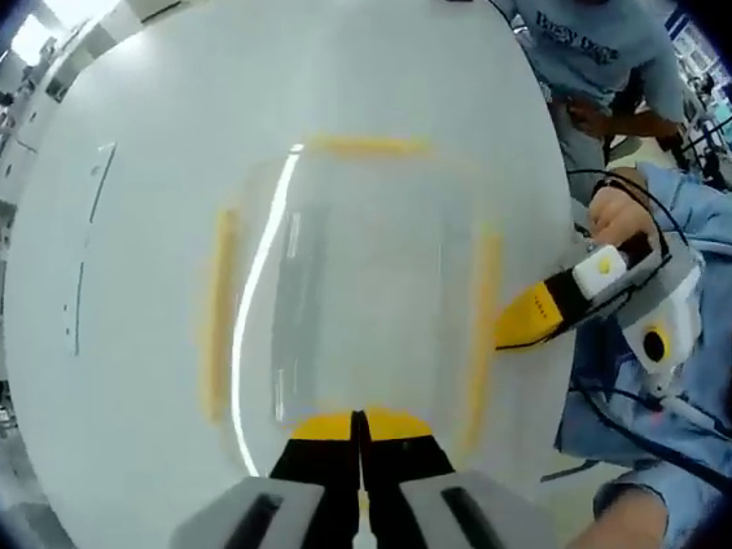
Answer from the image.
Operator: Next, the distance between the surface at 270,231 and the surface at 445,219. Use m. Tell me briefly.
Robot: Around 0.140 m, point to point.
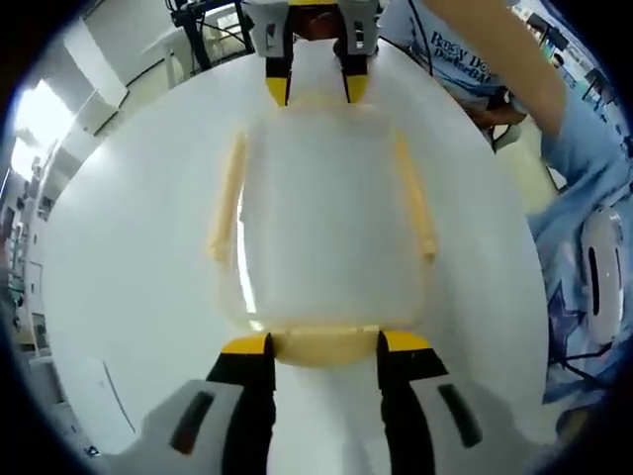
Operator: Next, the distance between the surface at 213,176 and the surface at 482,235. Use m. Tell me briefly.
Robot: Around 0.256 m, point to point.
